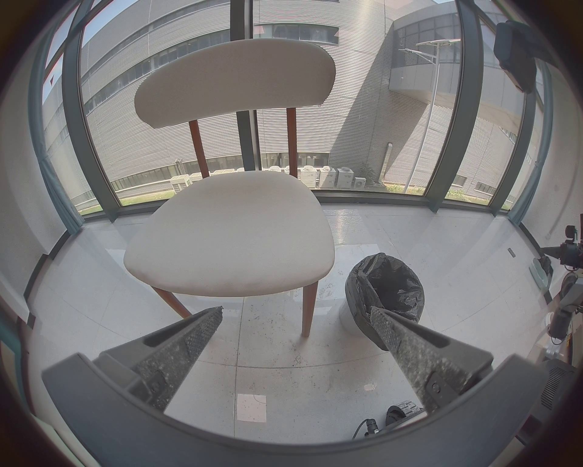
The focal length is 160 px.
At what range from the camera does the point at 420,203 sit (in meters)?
1.114

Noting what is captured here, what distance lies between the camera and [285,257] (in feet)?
0.704

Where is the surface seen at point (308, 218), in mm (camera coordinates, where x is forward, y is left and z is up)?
(272, -30, 26)

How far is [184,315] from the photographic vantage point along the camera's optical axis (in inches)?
13.57

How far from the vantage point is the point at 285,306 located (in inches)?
22.88

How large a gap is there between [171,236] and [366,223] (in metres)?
0.984

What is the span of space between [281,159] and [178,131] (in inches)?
26.55

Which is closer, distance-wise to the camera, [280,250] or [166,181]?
[280,250]

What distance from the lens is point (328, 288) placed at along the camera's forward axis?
2.086ft

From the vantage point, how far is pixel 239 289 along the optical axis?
0.195 metres

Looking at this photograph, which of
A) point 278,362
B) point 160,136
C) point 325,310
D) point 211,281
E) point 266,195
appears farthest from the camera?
point 160,136

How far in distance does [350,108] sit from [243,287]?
41.71 inches

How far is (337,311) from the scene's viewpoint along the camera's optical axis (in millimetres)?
565

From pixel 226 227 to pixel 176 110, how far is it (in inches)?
13.14

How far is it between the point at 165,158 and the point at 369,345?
58.99 inches

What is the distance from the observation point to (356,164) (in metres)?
0.987

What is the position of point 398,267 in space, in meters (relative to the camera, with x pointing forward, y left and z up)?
(0.440, -0.342, -0.107)

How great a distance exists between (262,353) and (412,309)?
0.482 m

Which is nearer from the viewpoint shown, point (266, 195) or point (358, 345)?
point (266, 195)

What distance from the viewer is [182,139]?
76.6 cm

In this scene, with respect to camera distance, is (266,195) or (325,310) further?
(325,310)

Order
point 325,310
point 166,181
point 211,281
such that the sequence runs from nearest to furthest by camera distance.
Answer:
point 211,281, point 325,310, point 166,181

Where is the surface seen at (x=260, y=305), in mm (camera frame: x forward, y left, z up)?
(582, 119, -282)
